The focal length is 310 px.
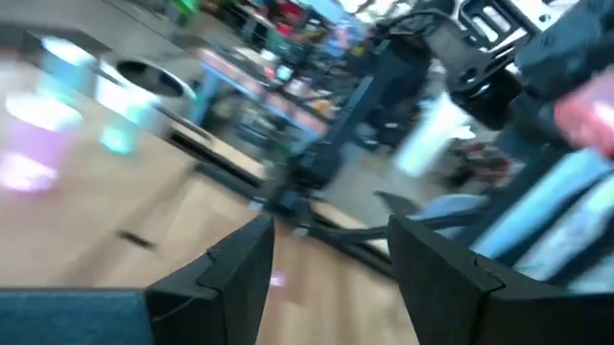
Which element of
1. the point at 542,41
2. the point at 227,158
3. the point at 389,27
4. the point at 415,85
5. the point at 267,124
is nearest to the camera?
the point at 542,41

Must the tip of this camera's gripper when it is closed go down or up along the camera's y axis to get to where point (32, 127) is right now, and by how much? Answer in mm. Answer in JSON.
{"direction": "up", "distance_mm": 47}

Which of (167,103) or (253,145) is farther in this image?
(253,145)

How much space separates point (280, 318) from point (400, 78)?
419 mm

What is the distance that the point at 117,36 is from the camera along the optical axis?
315.9cm

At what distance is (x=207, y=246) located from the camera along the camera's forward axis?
0.47m

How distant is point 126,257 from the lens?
376 mm

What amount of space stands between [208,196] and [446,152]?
12.985ft

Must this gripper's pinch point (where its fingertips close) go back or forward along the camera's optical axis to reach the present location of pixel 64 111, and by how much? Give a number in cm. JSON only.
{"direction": "forward", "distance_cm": 8.9}

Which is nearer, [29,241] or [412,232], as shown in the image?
[412,232]

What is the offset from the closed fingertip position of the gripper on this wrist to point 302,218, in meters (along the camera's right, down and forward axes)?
(-0.023, 0.070, 0.534)

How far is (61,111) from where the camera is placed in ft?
0.65

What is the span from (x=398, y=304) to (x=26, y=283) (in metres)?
0.61

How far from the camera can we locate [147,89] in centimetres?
50.1

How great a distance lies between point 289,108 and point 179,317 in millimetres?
1635

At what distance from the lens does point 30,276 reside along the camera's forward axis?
0.545 ft

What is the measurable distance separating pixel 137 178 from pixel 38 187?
0.07 metres

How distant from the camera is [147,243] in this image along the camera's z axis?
41.0cm

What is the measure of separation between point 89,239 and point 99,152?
102 mm

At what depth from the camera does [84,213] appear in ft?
0.71

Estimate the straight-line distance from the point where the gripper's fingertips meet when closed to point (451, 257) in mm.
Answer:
43

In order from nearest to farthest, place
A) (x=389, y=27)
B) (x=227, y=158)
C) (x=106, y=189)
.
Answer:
1. (x=106, y=189)
2. (x=389, y=27)
3. (x=227, y=158)

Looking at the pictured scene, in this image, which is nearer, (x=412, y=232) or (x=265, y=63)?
(x=412, y=232)

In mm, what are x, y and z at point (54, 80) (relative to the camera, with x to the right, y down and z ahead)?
(-224, -83, 270)

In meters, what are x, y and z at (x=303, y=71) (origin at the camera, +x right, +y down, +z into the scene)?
(-0.031, -0.601, 1.800)

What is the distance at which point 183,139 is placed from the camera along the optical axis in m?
0.65

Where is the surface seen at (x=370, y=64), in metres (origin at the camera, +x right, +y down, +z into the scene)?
(0.102, -0.182, 0.510)
